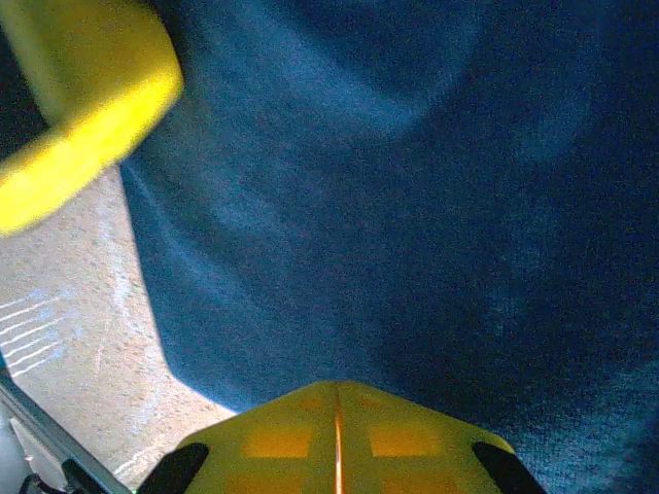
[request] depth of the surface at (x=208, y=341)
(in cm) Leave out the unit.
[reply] 18.4
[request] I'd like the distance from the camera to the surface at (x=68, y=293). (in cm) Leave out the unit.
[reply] 27.8
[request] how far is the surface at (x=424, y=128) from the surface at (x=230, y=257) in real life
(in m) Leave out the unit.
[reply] 0.089
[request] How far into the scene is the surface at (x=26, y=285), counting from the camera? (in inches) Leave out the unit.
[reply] 12.9
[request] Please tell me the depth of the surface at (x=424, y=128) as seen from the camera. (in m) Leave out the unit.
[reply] 0.095
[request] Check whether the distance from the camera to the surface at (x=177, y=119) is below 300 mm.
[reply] yes
